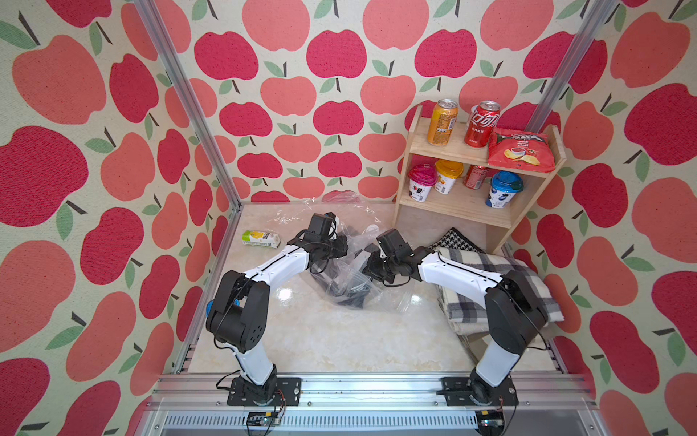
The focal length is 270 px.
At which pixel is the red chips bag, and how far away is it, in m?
(538, 153), 0.701 m
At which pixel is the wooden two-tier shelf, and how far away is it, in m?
(490, 185), 0.865 m
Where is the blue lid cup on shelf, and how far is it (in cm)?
(504, 184), 83.8 cm
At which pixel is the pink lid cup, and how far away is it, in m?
(421, 177), 0.868 m
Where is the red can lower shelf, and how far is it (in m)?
(474, 177), 0.930 m
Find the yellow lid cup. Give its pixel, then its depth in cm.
(447, 171), 89.5 cm
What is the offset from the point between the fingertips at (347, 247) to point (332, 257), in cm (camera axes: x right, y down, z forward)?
-4.9, 2.5, -8.7
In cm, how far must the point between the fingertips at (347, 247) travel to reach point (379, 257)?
14.6
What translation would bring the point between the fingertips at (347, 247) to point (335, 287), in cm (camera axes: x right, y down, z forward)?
-3.9, 12.1, -8.3
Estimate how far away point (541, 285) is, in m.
0.888
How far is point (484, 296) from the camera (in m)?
0.483
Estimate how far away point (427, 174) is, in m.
0.885
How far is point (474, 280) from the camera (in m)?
0.530
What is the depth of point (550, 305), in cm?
82.6
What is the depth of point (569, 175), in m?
0.819
